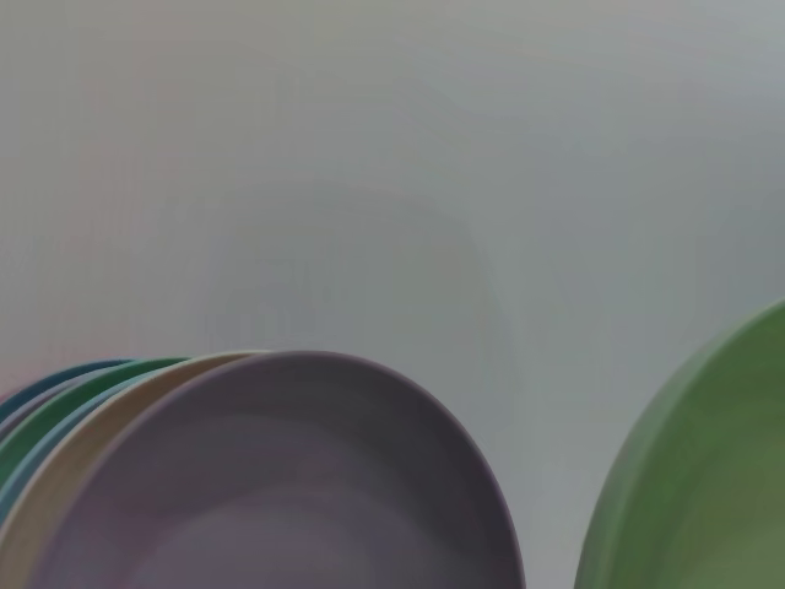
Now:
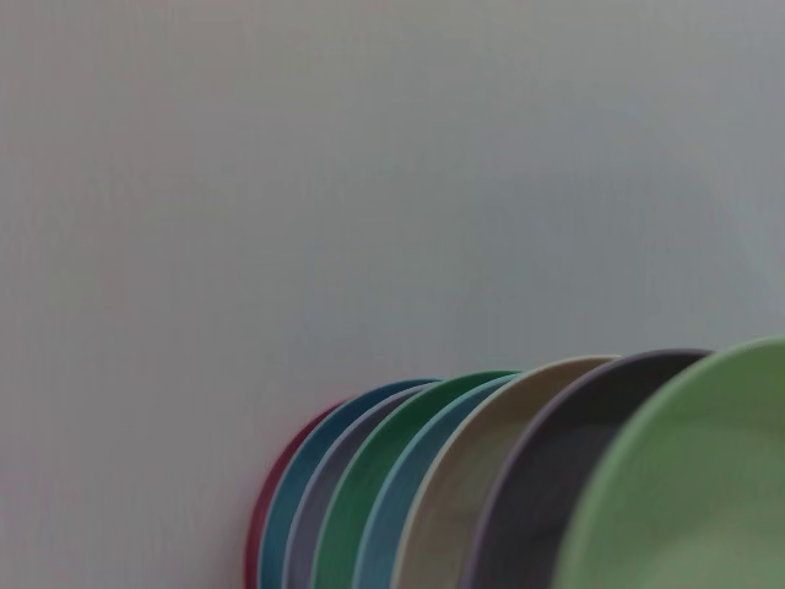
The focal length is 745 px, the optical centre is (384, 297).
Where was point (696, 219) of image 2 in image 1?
[448, 257]
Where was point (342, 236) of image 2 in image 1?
[93, 206]
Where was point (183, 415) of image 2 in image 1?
out of view
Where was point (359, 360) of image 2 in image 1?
[87, 336]
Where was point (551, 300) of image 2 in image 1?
[300, 308]
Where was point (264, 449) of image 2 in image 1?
out of view
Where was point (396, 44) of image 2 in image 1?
[188, 29]
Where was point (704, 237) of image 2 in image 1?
[452, 275]
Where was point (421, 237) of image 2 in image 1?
[179, 224]
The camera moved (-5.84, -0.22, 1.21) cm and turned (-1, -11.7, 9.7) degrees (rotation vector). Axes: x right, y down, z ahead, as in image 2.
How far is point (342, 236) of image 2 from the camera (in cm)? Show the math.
Match in image 1: (93, 206)
Lens distortion: small
Without the rotation = (93, 206) rotated by (1, 11.7, -9.7) degrees = (245, 234)
Parallax in x = 245 − 342 = -97 px
Pixels from centre = 245 − 384 = -139 px
Depth = (focal length × move right − pixels from centre × move ahead) ÷ parallax = (745 × (-5.84) − (-139) × 1.21) ÷ (-97) = (-4350.8 − (-168.19)) ÷ (-97) = -4182.61 ÷ (-97) = 43.1 cm
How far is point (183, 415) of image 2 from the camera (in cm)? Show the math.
Match in image 1: out of view, so can't triangulate
Depth ≈ 40.3 cm
